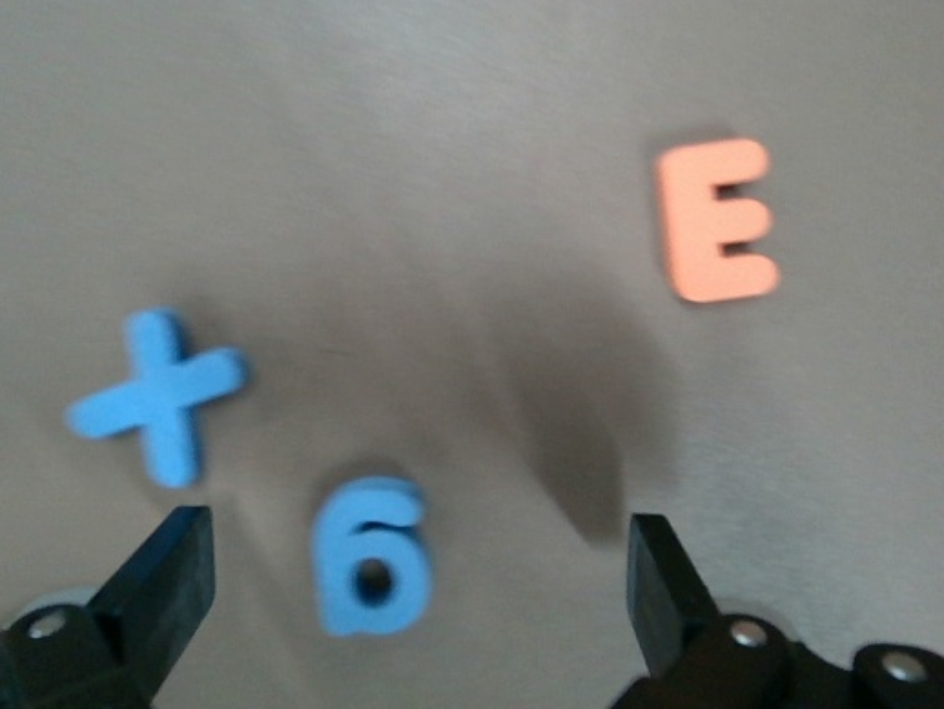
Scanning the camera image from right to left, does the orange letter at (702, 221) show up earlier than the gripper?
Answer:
yes
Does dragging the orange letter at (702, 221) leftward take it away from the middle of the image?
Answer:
no
